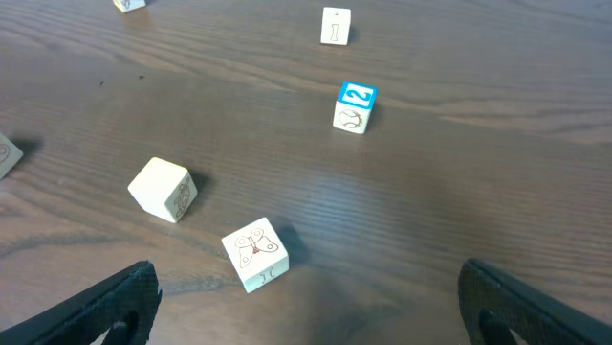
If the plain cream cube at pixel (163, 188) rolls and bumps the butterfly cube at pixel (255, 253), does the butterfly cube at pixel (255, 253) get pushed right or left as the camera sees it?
right
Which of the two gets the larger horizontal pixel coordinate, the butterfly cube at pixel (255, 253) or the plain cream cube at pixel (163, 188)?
the butterfly cube
